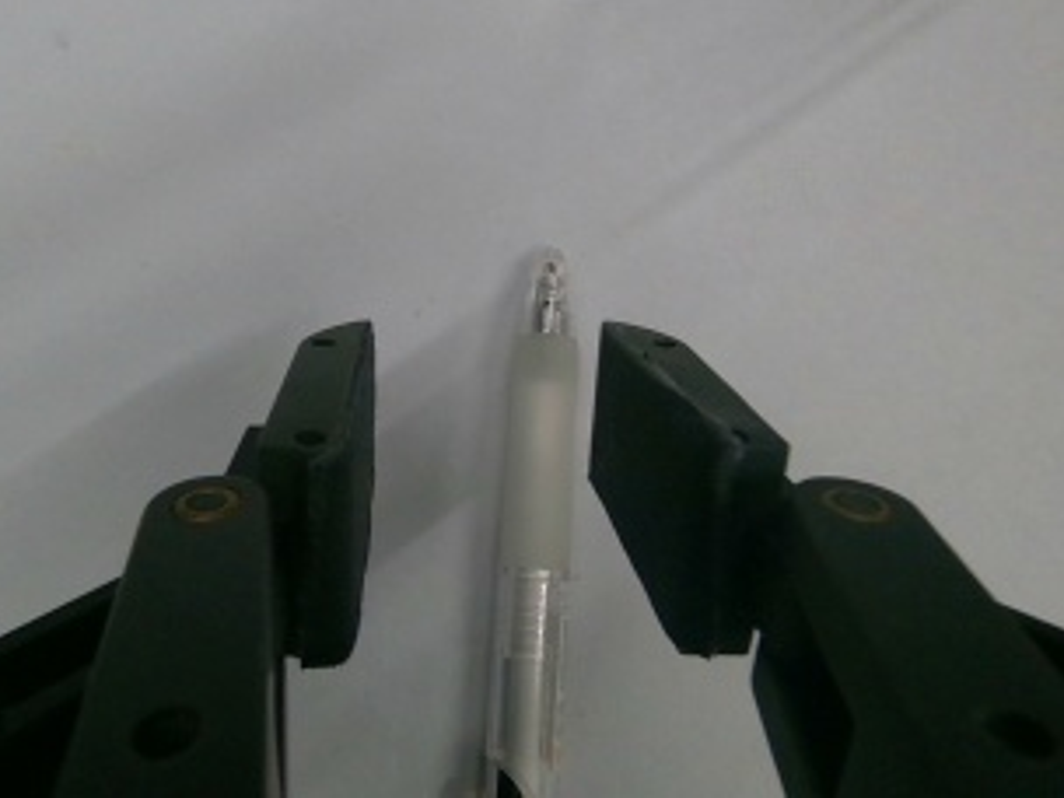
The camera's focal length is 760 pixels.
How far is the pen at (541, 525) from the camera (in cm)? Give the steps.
Actual size: about 1.2 cm
Edge pixels: (502, 523), (569, 527)
Apparent size = sqrt((569 - 502)^2 + (527 - 523)^2) = 67 px
Depth = focal length * actual size / apparent size = 760 * 1.2 / 67 = 13.6 cm
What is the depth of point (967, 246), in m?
0.158
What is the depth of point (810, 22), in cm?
15.9
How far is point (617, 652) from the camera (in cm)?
13.5
